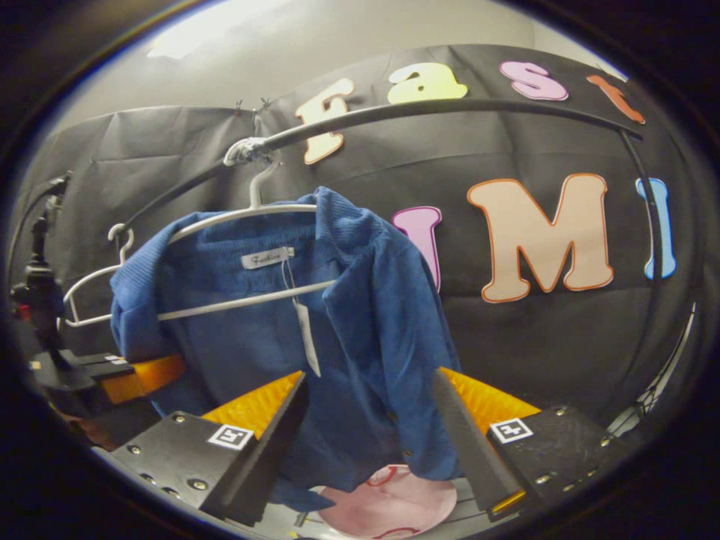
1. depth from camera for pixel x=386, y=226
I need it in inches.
Approx. 10.2 in
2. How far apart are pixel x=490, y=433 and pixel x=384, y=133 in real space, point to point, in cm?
Approx. 69.7 cm
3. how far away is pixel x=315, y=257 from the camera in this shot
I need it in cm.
Approx. 24.1 cm
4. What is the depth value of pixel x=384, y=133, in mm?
Approx. 553 mm
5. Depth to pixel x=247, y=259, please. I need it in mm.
Approx. 235 mm
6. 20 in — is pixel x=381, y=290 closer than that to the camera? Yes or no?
Yes
